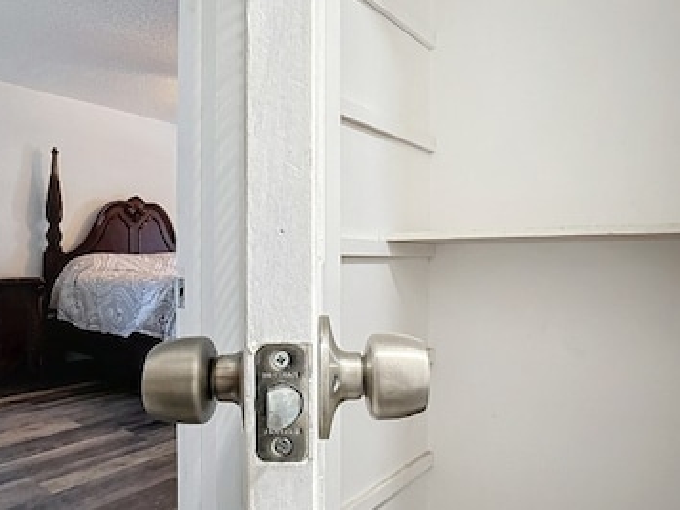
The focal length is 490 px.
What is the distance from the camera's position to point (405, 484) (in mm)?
1343

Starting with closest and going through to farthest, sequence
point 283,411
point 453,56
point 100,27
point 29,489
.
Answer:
point 283,411 < point 453,56 < point 29,489 < point 100,27

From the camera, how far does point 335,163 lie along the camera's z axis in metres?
0.89

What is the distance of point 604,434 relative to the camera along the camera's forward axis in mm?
1227

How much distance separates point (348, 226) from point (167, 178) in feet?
13.4

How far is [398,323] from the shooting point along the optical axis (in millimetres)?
1351

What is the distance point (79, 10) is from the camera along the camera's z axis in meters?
2.68

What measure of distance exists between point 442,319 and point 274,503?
1255 millimetres

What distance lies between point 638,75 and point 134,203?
419cm

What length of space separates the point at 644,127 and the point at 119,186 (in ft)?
13.9

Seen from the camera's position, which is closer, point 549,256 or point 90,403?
point 549,256

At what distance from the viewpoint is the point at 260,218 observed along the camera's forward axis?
0.29 m

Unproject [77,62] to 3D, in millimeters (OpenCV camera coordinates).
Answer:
(-1740, -1272, 3362)

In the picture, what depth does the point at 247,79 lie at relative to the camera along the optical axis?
0.98 ft

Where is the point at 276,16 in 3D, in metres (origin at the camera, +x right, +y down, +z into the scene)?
(-0.04, -0.14, 0.29)

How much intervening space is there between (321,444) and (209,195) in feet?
2.15

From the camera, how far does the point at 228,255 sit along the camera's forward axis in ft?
1.53

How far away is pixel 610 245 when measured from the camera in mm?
1245

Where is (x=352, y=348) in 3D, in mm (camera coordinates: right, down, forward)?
(30, 218, 1119)

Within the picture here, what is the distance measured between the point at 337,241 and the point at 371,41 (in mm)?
586

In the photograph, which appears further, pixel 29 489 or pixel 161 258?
pixel 161 258

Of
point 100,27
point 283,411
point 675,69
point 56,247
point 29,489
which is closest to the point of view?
point 283,411

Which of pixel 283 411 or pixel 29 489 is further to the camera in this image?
pixel 29 489
